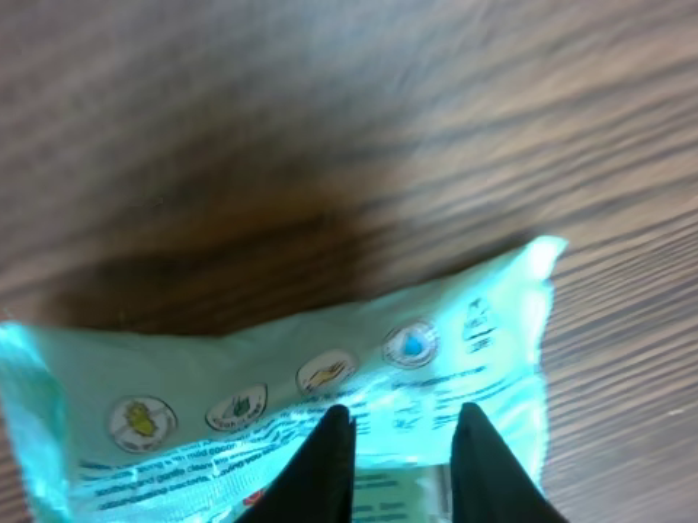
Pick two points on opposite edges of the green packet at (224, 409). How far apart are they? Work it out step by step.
Real size ≈ 14.0 cm
Endpoints: (12, 444), (538, 359)
Size in pixels = √((538 - 12)² + (444 - 359)²) = 533 px
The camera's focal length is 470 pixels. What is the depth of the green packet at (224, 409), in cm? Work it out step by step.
Depth = focal length × real size / size in pixels = 470 × 14.0 / 533 = 12.3 cm
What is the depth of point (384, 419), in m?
0.13
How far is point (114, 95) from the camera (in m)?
0.11
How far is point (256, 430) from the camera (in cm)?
12.0
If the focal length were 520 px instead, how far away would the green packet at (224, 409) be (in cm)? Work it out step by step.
Depth = focal length × real size / size in pixels = 520 × 14.0 / 533 = 13.7 cm
